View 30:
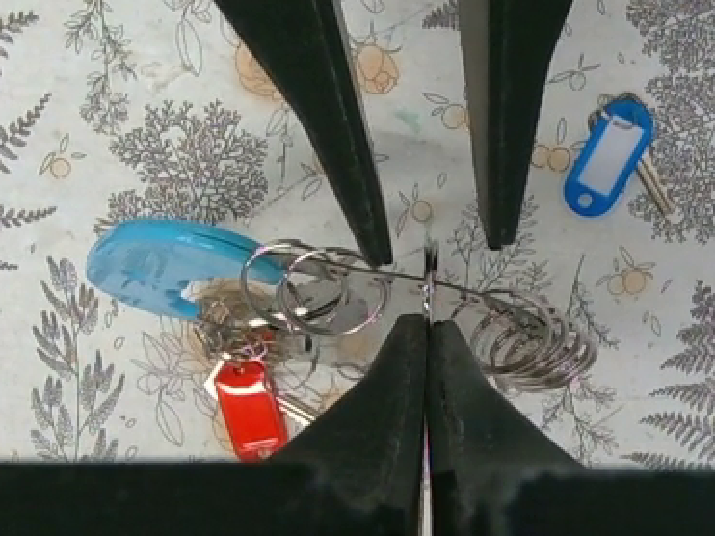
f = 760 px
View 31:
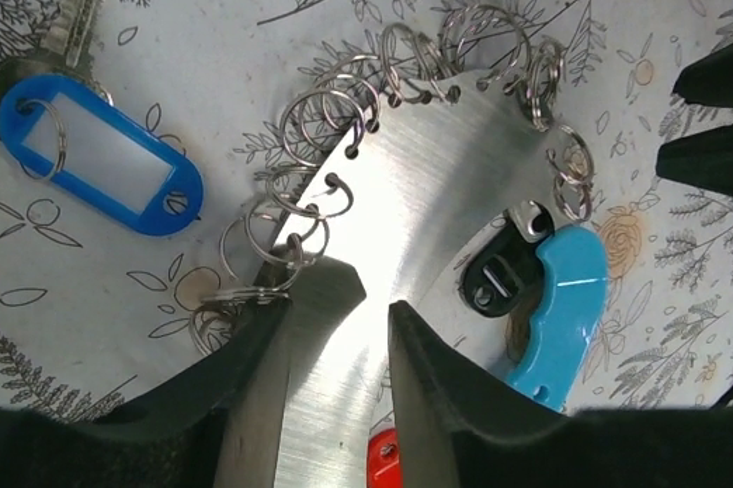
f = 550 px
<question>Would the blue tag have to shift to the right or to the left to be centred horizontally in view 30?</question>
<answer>left</answer>
